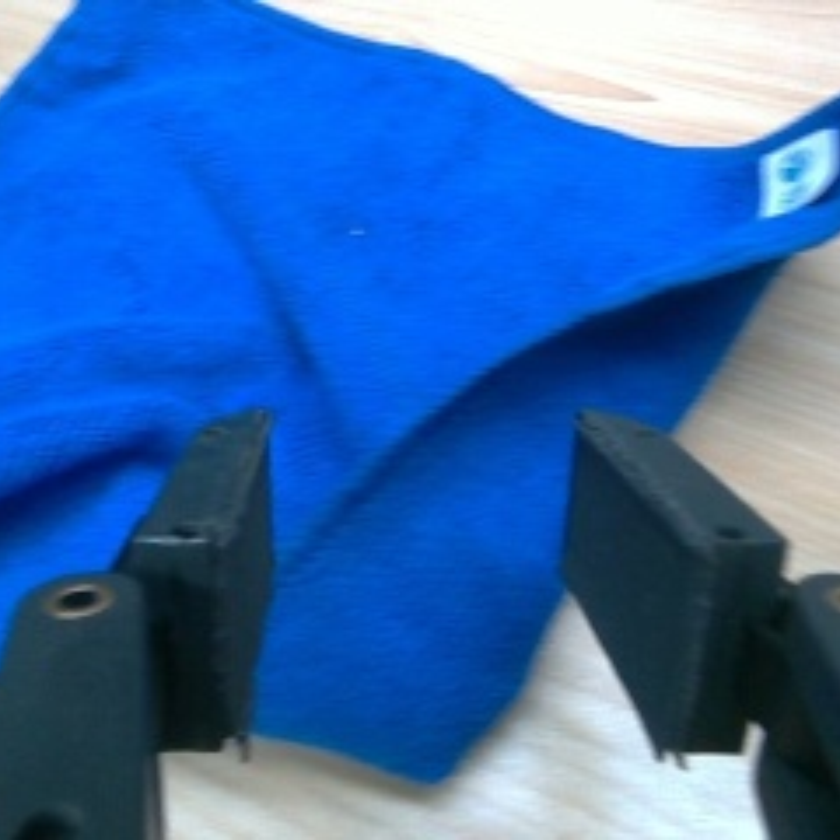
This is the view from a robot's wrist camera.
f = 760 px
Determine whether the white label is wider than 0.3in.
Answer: Yes.
